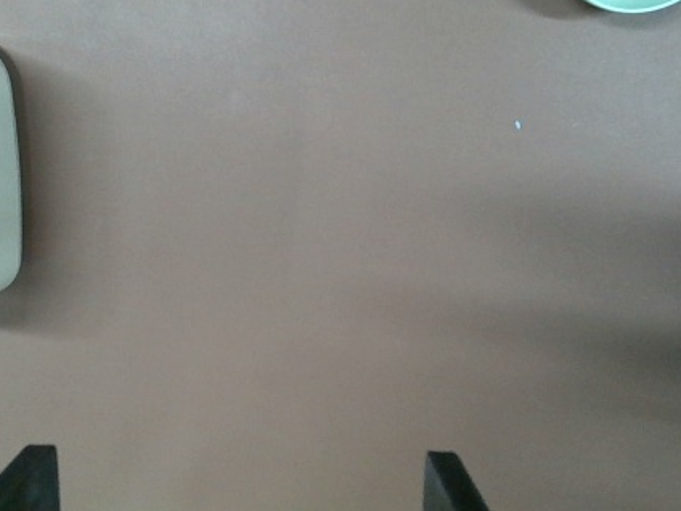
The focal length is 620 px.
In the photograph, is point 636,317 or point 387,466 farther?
point 387,466

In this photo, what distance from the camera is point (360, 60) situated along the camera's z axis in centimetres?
56.0

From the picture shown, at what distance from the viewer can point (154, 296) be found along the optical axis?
62.0cm

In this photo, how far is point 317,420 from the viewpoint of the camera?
25.68 inches

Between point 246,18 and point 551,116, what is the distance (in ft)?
0.939

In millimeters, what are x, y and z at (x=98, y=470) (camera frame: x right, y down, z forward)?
(-271, 240, 674)

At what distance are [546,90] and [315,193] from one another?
0.224m

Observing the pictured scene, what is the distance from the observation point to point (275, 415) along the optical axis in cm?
65.2

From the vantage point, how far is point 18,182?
570 millimetres

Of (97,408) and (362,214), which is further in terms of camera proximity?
(97,408)

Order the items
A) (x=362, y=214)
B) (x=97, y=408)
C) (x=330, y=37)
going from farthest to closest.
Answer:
1. (x=97, y=408)
2. (x=362, y=214)
3. (x=330, y=37)

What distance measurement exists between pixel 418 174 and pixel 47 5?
0.378m

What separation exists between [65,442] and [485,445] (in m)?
0.454

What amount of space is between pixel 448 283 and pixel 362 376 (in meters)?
0.129

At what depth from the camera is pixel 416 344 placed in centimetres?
62.8

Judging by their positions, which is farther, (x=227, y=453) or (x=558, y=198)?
(x=227, y=453)

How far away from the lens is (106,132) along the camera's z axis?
0.578 metres

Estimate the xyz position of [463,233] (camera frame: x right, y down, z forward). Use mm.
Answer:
(114, -21, 599)

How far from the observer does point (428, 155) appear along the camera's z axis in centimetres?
58.1

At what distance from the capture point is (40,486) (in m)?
0.135

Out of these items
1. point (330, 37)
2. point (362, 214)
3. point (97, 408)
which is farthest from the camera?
point (97, 408)

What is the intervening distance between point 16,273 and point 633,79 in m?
0.606

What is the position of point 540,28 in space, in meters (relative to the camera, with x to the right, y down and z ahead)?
(0.171, -0.197, 0.552)
